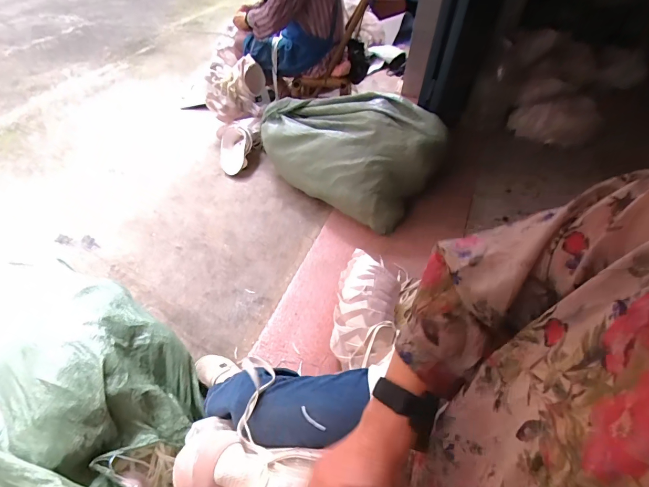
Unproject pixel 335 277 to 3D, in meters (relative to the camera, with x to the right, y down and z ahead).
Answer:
(0.039, 0.118, 1.169)

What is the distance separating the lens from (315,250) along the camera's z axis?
3.969 feet

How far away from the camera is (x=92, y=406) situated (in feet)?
2.135

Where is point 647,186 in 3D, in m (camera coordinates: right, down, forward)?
(0.203, -0.036, 0.213)

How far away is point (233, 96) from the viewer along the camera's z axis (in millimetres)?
1665

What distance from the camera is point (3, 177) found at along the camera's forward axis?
172.3cm

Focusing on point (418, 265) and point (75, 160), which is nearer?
point (418, 265)

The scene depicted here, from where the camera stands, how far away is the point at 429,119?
124.1 centimetres

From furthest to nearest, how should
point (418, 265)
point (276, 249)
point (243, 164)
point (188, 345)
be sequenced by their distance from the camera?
point (243, 164), point (276, 249), point (418, 265), point (188, 345)

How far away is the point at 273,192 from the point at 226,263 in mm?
423

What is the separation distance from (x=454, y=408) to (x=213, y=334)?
33.39 inches

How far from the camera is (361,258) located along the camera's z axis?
1.048 metres

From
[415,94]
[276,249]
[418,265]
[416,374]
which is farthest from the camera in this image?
[415,94]

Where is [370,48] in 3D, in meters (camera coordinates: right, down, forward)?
(0.344, -1.464, 2.542)

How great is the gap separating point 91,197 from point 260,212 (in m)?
0.857

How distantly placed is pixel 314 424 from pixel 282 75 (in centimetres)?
168.1

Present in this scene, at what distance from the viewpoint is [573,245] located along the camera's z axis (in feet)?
0.815

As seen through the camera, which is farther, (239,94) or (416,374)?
(239,94)

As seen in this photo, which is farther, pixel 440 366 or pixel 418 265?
pixel 418 265

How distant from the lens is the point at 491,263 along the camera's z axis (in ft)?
1.022

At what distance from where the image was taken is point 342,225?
1292 mm

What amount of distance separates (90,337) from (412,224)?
3.482ft

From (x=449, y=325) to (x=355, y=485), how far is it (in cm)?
16.1
